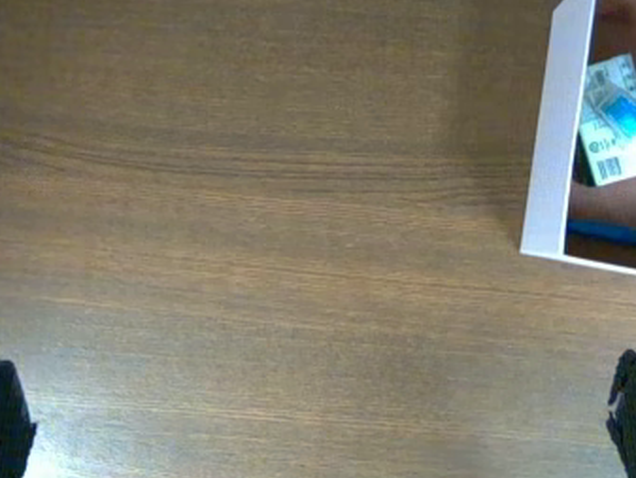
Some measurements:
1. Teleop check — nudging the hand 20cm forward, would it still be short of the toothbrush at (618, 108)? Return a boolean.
true
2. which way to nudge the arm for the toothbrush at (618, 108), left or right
Right, that's it.
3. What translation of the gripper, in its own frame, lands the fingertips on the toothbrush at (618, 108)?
Move the gripper 20.0cm right, 7.2cm down and 33.0cm forward.
